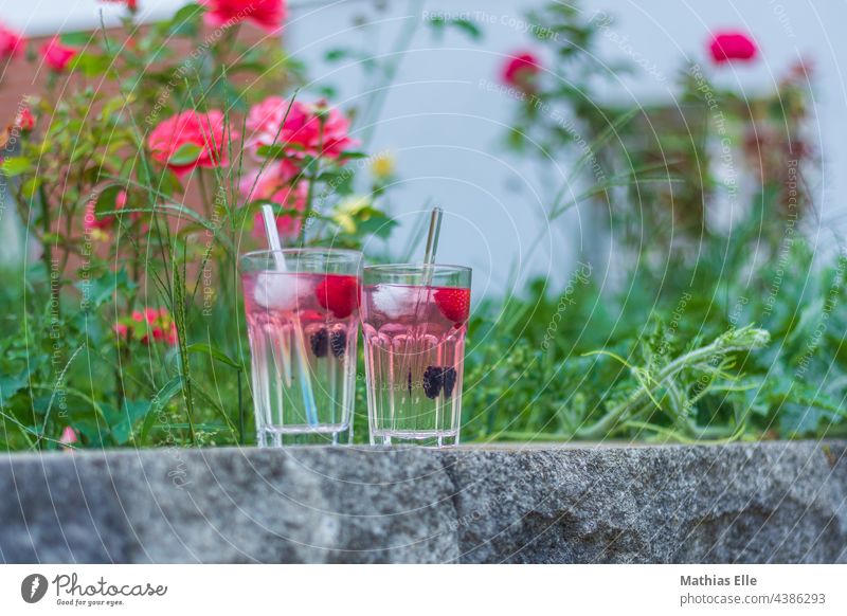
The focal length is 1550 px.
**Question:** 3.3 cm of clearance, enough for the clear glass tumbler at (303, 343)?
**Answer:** No.

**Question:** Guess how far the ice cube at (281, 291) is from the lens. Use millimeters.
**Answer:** Approximately 1088 mm.

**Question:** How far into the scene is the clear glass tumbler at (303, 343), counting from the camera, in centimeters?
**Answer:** Approximately 109.6 cm.

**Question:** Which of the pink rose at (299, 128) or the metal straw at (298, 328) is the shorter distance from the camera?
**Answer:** The metal straw.

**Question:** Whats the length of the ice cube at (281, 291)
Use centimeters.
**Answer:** Approximately 4.2 cm.

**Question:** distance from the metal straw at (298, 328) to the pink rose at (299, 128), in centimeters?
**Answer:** Approximately 25.6 cm.

